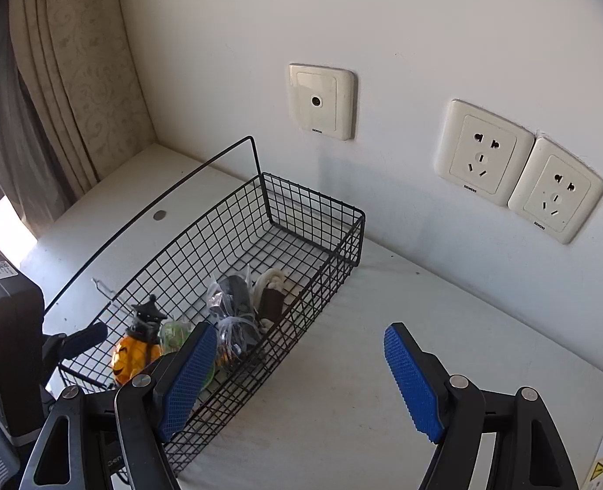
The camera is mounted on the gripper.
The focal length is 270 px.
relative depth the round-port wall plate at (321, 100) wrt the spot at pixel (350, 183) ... -68 millimetres
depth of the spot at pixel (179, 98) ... 430 millimetres
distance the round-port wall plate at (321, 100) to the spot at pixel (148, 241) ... 333 millimetres
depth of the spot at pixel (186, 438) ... 211 millimetres
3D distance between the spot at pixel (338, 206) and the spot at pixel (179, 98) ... 374 millimetres
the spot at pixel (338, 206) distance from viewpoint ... 377 millimetres
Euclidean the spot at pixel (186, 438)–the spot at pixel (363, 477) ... 184 millimetres
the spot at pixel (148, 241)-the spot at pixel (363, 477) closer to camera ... the spot at pixel (363, 477)
